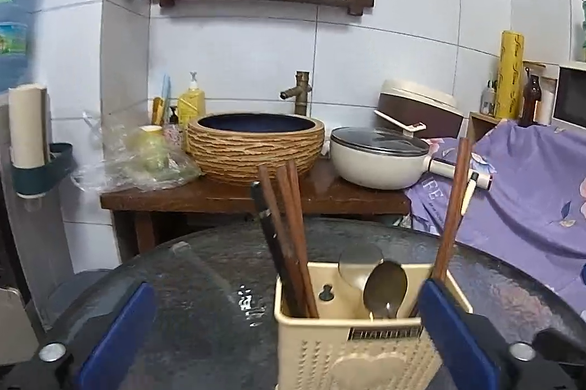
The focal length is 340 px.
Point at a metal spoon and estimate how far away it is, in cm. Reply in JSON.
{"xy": [386, 289], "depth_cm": 22.5}
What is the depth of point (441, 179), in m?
0.85
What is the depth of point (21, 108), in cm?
50.9
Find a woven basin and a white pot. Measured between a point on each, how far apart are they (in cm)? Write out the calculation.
Woven basin: pixel (255, 152), depth ≈ 79.1 cm
White pot: pixel (381, 163), depth ≈ 81.5 cm
Offset in the image plane ≈ 31.0 cm
Depth offset = 81.5 - 79.1 = 2.4 cm
Total distance = √(offset in the image plane² + depth offset²) = √(31.0² + 2.4²) = 31.1 cm
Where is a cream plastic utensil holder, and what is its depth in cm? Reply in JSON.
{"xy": [354, 374], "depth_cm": 22.1}
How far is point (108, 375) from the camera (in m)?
0.07
